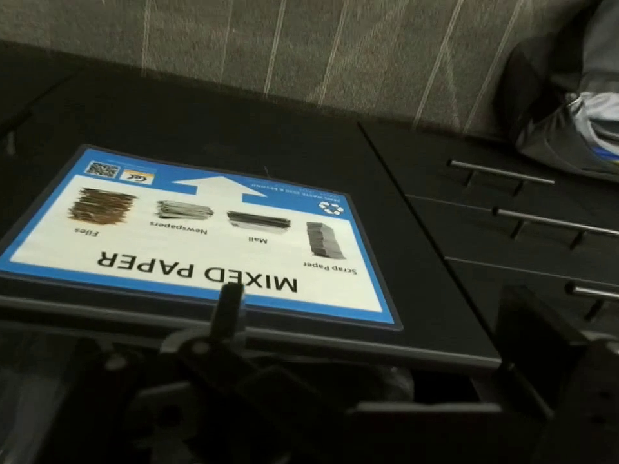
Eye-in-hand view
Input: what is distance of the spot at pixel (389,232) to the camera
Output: approx. 48.8 centimeters
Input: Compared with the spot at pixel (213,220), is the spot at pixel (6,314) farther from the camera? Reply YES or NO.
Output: NO
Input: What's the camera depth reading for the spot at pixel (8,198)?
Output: approx. 36.9 centimeters
